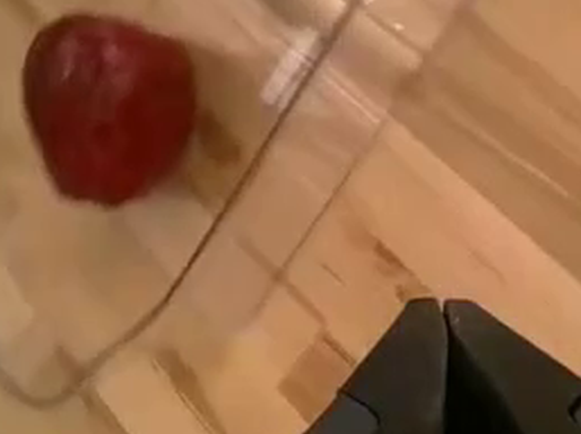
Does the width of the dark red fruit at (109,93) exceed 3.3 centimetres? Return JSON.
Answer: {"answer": true}
